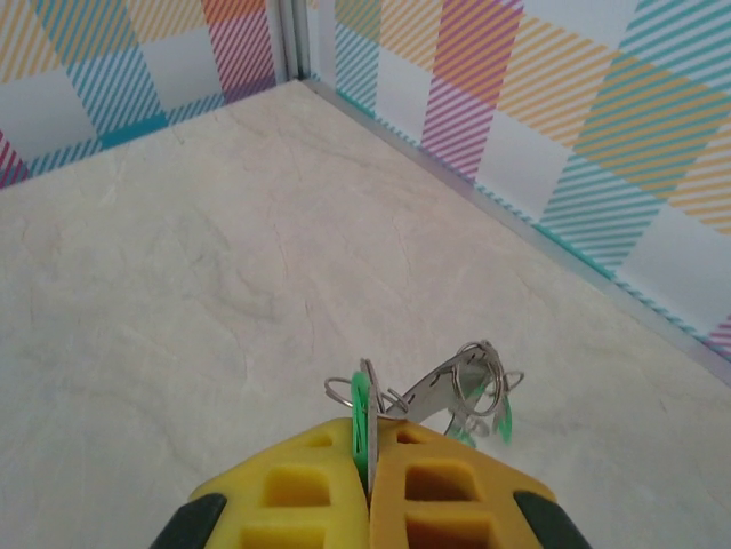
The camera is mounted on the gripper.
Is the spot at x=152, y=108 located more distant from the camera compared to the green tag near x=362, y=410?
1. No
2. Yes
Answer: 2
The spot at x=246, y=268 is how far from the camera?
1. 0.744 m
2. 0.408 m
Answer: 2
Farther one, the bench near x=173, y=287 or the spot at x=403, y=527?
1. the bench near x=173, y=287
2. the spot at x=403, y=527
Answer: 1
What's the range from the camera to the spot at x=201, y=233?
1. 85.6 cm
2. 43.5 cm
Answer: 2
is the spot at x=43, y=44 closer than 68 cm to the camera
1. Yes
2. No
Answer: 1
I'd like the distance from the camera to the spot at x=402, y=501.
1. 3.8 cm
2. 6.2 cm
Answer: 2
